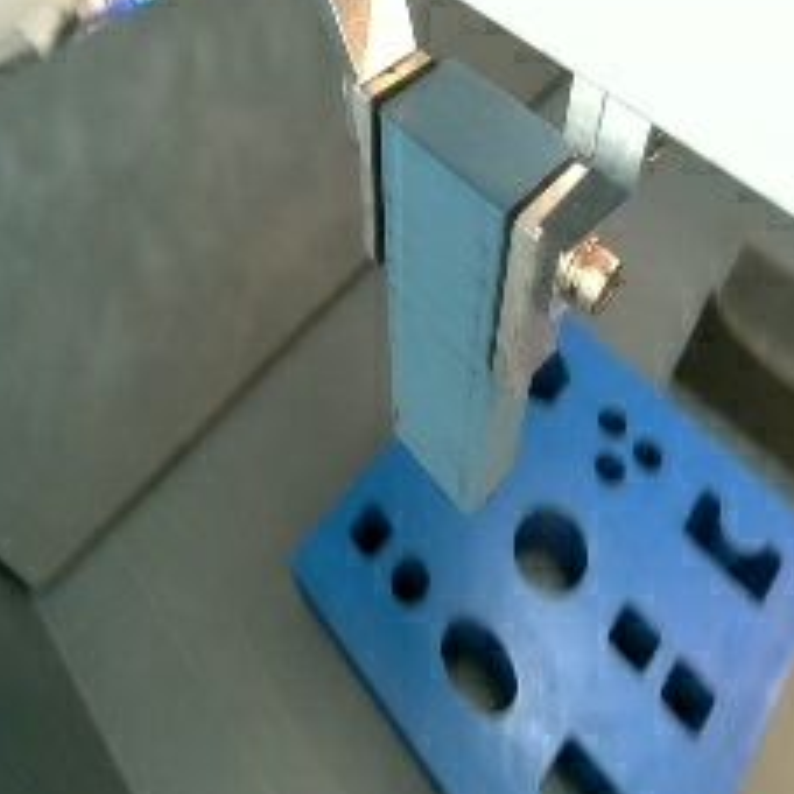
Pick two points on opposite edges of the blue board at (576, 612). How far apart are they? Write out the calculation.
True size ≈ 22.9 cm
Edge pixels: (433, 775), (722, 447)
Size in the image = √((722 - 433)² + (775 - 447)²) = 437 px
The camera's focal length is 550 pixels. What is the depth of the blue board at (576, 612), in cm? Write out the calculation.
Distance from the camera = focal length × true size / size in the image = 550 × 22.9 / 437 = 28.8 cm
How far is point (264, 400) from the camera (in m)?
0.419
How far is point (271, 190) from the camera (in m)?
0.424
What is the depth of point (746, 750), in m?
0.270
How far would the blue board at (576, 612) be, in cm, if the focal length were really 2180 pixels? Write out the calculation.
Distance from the camera = focal length × true size / size in the image = 2180 × 22.9 / 437 = 114.2 cm
